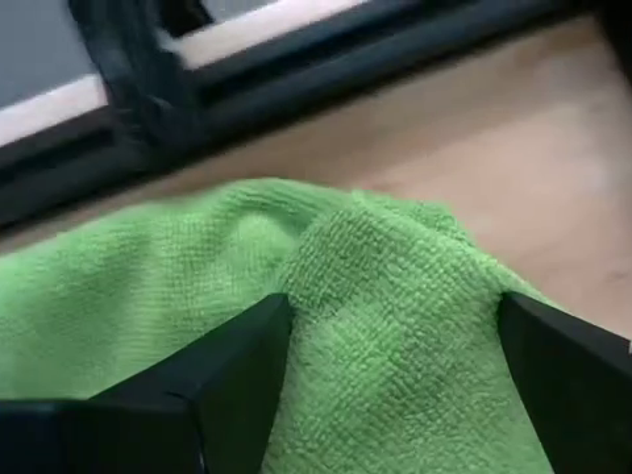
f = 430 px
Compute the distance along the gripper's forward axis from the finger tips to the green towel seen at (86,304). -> 0.010 meters along the approach axis.
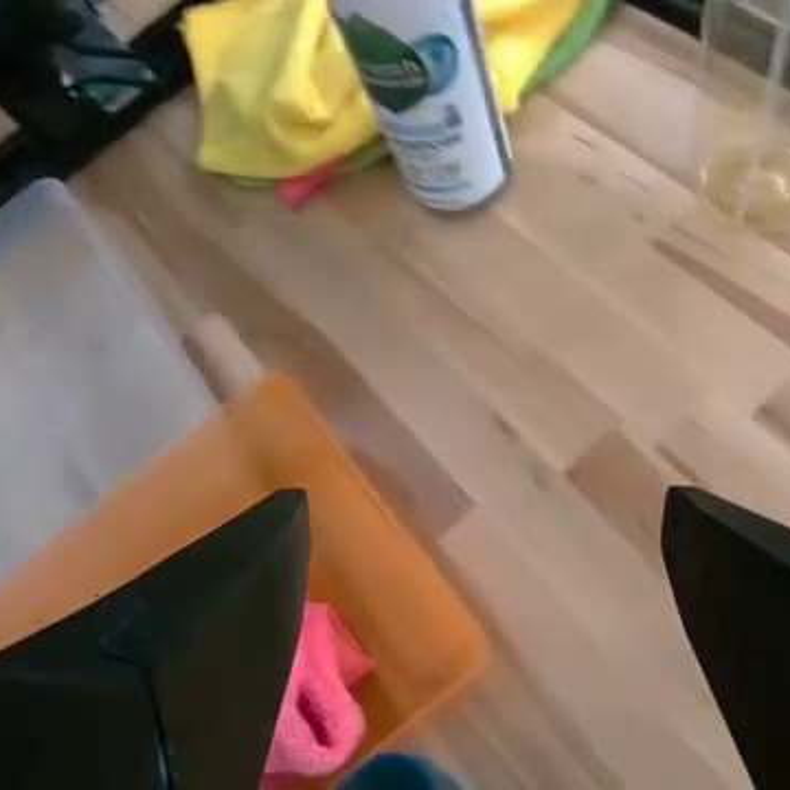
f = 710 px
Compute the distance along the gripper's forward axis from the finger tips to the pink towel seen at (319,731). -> 0.132 meters along the approach axis.
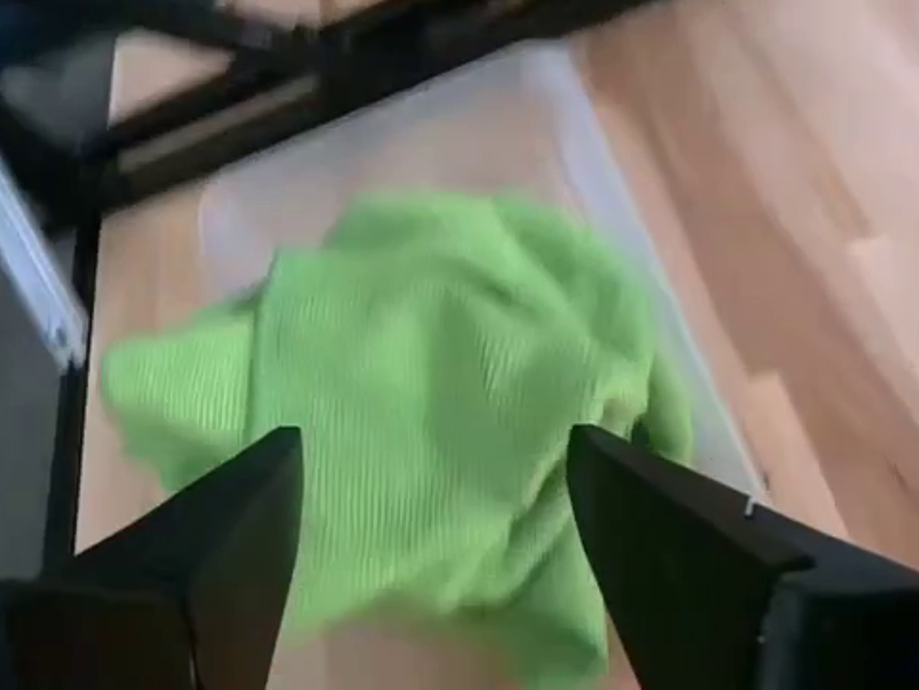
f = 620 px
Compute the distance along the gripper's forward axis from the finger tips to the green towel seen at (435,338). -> 0.088 meters along the approach axis.
